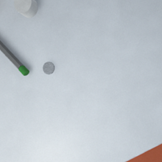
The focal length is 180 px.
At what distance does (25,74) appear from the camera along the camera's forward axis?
27.8cm

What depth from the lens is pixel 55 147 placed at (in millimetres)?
262

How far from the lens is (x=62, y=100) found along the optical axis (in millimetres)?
264

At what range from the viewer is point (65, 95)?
263 mm

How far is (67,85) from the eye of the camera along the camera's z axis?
0.862 ft

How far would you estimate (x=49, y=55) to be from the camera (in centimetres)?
27.5

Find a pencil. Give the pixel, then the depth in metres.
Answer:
[1, 47], 0.289 metres

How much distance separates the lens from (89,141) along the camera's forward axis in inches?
9.70

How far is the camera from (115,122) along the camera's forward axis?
0.237m

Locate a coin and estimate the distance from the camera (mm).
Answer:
(49, 68), 272 mm
